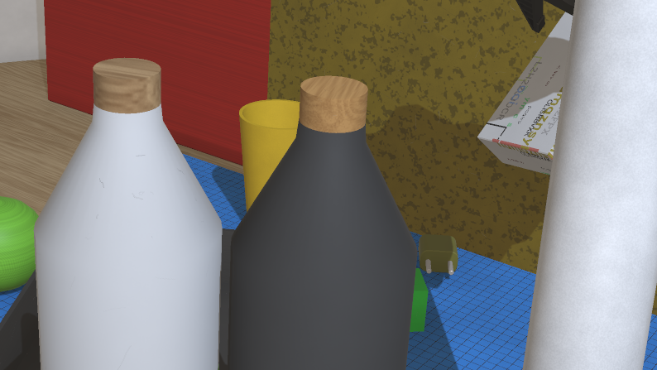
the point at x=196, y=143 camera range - 289.0 centimetres
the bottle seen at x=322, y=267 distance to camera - 52.4 centimetres
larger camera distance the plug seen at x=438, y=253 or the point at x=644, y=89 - the plug seen at x=438, y=253
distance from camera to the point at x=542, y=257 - 55.2 centimetres
